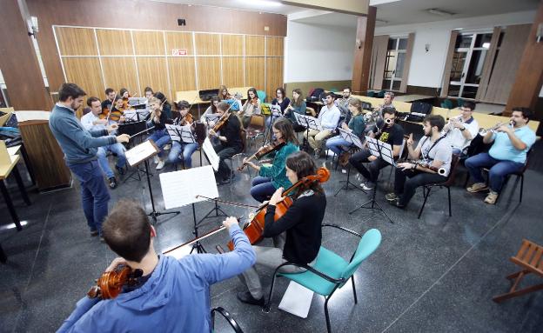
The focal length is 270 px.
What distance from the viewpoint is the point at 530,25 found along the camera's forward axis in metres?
7.70

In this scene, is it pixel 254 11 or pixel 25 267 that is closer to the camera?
pixel 25 267

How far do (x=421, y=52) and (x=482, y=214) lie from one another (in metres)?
8.60

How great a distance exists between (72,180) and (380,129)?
5.01 metres

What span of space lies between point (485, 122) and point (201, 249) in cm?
601

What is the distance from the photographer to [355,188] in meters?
4.46

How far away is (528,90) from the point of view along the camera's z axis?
5.36 metres

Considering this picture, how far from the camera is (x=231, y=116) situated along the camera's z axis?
14.4 ft

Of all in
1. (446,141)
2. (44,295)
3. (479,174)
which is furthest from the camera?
(479,174)

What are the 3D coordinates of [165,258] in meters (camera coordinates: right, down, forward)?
(-0.41, 0.36, 1.06)

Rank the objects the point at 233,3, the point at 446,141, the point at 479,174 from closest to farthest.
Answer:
1. the point at 446,141
2. the point at 479,174
3. the point at 233,3

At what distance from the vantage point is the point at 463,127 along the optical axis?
429 centimetres

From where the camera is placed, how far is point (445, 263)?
9.24 ft

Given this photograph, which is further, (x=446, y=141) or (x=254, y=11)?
(x=254, y=11)

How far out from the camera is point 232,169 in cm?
470

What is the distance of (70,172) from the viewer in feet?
14.5

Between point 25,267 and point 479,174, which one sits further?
point 479,174

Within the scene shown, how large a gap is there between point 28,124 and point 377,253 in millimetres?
4877

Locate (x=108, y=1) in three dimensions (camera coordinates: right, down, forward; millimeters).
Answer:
(-4136, -4191, 6934)

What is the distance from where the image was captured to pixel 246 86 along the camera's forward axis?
9.81 meters

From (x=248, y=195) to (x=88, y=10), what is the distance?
656 cm

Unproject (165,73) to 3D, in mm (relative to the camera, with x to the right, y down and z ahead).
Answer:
(-3162, -2784, 8180)

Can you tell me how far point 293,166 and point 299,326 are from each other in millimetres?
1247
